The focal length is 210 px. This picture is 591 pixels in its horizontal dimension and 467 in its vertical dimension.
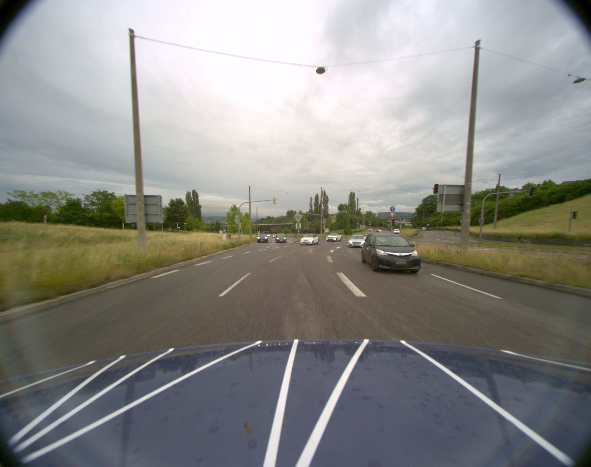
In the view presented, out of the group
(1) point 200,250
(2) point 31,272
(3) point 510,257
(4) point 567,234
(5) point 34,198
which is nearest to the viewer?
(2) point 31,272

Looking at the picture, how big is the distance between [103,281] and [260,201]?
73.8 feet

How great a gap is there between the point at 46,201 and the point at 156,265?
1919 centimetres

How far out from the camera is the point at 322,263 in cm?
1147

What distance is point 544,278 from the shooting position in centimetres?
673

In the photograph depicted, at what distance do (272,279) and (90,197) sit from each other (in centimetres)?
7195

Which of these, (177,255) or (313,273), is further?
(177,255)

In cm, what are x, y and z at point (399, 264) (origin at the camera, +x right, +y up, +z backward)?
(415, -116, -837)

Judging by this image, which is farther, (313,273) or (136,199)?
(136,199)

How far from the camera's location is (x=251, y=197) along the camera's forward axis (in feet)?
134

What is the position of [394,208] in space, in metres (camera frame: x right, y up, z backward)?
(10.95, 3.02, -23.34)

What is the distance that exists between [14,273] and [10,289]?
122 cm

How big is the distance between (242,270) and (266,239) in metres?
27.3

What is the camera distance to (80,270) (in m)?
6.82

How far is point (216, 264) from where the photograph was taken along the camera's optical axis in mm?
11789

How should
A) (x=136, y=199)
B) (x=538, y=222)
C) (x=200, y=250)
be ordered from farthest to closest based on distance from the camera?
(x=538, y=222), (x=200, y=250), (x=136, y=199)

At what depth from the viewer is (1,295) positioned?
4659mm

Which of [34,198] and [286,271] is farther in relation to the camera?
[34,198]

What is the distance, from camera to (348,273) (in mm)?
8576

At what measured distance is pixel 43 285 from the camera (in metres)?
5.45

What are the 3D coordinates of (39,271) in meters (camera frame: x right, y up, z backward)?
(-7.10, -0.99, -5.73)

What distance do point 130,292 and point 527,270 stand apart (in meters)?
13.5

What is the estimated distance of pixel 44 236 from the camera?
17.3 metres
